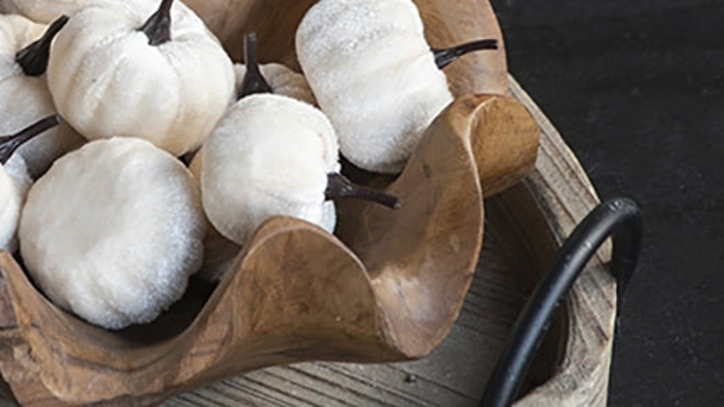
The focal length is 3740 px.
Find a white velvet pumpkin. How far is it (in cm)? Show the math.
Location: (112, 231)
Endpoints: (70, 311), (157, 148)
Size in the image = √((157 - 70)² + (311 - 148)²) = 185 px
Real size ≈ 5.5 cm
Depth = focal length · real size / size in the image = 3740 · 5.5 / 185 = 111.2 cm
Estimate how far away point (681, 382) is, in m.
1.211
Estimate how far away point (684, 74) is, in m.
1.347
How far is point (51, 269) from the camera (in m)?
1.127
